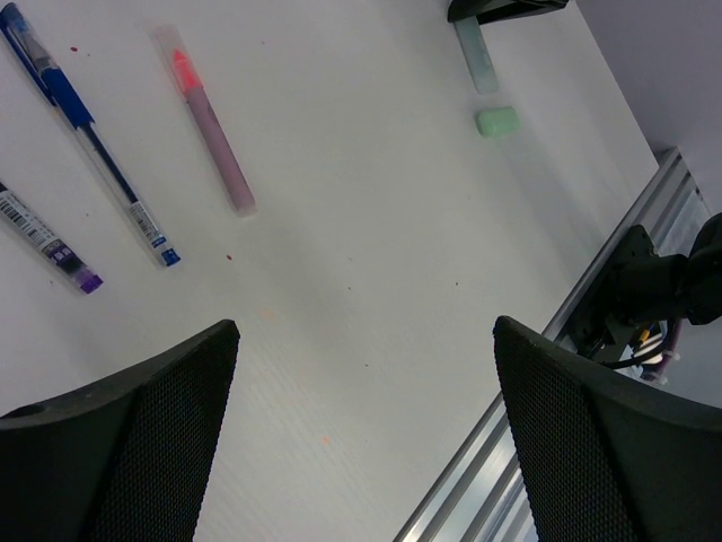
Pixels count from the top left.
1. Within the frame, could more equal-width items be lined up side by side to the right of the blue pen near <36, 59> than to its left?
yes
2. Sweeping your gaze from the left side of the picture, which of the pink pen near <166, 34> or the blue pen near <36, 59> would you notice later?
the pink pen
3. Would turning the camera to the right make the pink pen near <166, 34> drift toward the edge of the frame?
yes
